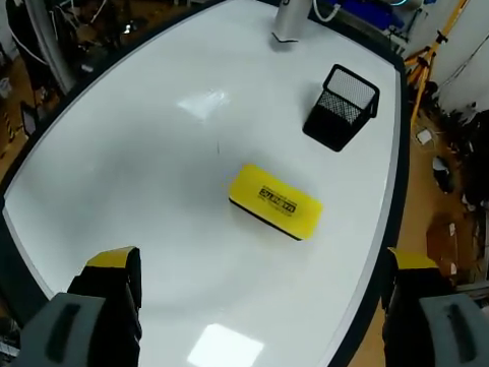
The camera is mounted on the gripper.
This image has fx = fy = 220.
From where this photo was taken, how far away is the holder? 10.1 inches
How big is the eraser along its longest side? 4.4 inches
